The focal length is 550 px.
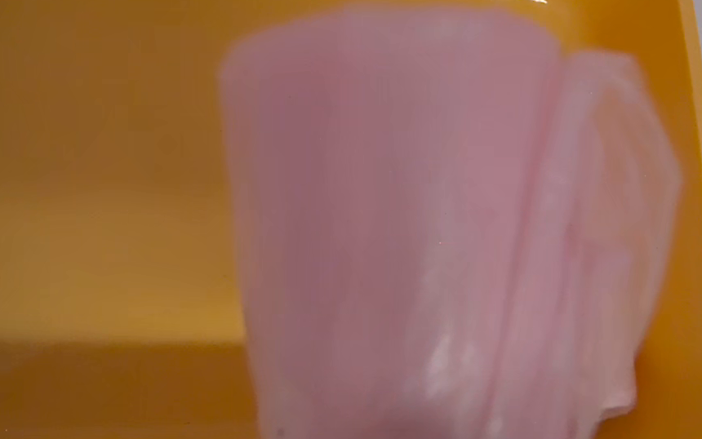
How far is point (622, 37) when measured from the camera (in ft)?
0.862

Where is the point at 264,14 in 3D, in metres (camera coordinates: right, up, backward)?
(-0.039, 0.093, -0.271)

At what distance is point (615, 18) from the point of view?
26.6 centimetres

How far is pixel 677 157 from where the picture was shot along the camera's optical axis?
8.72 inches

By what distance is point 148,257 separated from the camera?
24.6cm

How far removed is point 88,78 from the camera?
0.257 m

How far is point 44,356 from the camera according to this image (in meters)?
0.235

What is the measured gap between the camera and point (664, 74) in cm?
23.2

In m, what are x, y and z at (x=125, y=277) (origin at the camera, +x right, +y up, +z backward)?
(-0.092, -0.023, -0.244)

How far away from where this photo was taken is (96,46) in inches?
10.25

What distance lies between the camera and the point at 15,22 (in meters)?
0.258

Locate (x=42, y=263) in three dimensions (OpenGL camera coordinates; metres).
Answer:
(-0.123, -0.017, -0.242)
